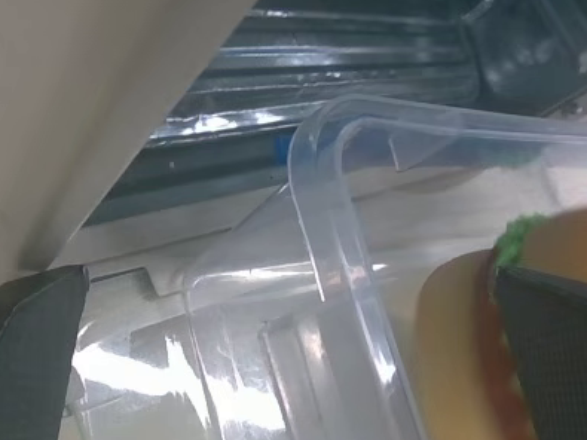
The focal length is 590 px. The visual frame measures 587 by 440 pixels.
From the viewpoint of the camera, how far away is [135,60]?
0.067 meters

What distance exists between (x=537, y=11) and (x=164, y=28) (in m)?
0.296

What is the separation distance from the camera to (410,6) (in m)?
0.306

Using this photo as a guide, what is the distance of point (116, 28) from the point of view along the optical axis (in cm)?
6.5

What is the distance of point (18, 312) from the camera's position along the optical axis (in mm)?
71

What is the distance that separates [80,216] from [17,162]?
1.3 cm

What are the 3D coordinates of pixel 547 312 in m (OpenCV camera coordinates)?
(0.038, 0.014, 0.090)

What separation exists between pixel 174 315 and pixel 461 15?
0.236 m

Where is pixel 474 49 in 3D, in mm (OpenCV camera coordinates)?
(100, -94, 332)

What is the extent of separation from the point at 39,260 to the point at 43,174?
0.83 inches

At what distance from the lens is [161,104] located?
0.245ft

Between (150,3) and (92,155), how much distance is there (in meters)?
0.026

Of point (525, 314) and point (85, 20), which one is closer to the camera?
point (85, 20)

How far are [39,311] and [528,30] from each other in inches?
12.02

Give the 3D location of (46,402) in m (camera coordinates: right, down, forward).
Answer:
(-0.035, 0.026, 0.080)

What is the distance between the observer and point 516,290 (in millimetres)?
100

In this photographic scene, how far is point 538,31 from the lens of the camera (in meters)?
0.312

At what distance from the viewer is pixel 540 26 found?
311 mm

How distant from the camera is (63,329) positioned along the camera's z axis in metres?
0.087

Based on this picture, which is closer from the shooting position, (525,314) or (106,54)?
(106,54)
